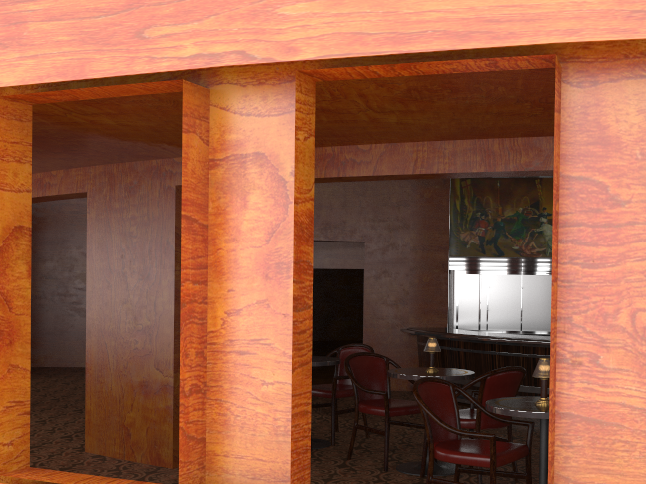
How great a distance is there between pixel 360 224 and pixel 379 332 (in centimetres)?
182

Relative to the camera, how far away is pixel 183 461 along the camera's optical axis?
307 centimetres

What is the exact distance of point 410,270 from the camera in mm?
14429

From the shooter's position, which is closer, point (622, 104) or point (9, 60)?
point (622, 104)

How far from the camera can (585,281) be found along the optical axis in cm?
270

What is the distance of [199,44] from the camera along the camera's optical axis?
302 cm

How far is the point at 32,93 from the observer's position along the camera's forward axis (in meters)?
3.43

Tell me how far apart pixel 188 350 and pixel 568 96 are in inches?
60.4

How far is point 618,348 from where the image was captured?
265 cm

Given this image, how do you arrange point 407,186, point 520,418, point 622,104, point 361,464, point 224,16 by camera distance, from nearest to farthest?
point 622,104, point 224,16, point 361,464, point 520,418, point 407,186

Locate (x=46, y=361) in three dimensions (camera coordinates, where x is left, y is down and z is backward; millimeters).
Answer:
(4234, 1853, -13917)

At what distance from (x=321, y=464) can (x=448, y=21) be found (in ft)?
14.9

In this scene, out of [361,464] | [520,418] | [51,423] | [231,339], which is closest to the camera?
[231,339]

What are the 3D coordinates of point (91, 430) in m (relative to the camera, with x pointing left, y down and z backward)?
(1.81, 1.48, -7.03)

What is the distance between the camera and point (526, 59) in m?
2.68

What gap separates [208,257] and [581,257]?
4.33 feet

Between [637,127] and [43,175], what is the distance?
595 centimetres

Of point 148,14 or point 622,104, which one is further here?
point 148,14

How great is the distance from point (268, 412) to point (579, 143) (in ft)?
4.57

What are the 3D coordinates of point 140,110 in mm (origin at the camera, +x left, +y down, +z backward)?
(945, -681, -4766)

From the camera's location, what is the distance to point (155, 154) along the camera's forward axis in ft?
21.0

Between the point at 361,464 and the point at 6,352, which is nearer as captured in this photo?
the point at 6,352

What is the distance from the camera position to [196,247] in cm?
316
